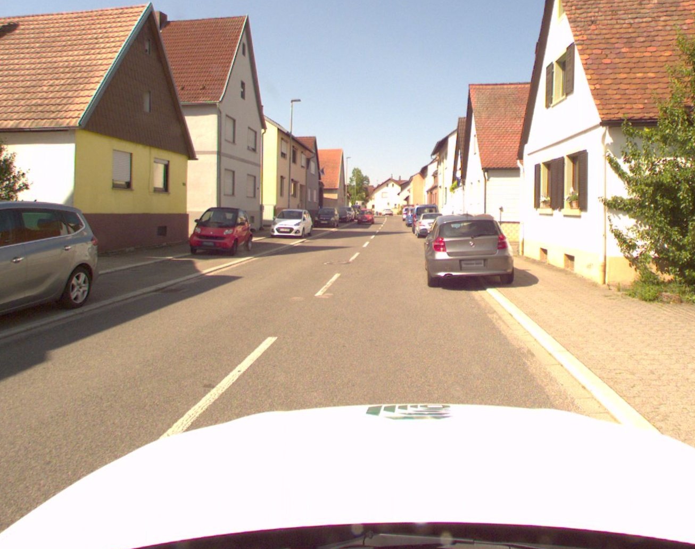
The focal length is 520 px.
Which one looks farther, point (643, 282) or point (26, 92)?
point (26, 92)

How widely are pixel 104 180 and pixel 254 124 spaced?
1633 cm

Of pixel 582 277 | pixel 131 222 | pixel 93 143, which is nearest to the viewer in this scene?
pixel 582 277

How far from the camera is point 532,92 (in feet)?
46.7

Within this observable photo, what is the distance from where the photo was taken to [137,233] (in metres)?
18.4

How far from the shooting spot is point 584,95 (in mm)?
10589

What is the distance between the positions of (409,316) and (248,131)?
25.1 meters

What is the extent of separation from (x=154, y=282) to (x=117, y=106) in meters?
8.17

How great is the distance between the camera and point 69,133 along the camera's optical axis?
48.9 ft

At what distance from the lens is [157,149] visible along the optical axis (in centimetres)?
1942

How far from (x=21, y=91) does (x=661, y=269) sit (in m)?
18.2

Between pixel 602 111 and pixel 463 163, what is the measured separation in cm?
2038

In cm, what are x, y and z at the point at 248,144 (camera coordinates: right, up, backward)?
(-571, 765, -3055)

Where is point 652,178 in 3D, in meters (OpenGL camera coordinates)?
(5.11, 1.57, -8.01)

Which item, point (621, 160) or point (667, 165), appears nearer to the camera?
point (667, 165)

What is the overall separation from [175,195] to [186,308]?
1344 cm

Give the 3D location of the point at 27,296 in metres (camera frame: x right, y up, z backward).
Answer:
(-4.23, -0.24, -7.52)

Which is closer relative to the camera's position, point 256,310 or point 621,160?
point 256,310

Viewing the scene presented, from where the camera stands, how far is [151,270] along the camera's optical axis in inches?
531

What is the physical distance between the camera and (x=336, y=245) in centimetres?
2270

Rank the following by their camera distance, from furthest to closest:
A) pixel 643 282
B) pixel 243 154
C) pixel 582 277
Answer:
pixel 243 154 → pixel 582 277 → pixel 643 282

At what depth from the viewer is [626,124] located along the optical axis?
8659mm

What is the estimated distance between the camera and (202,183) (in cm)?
2570
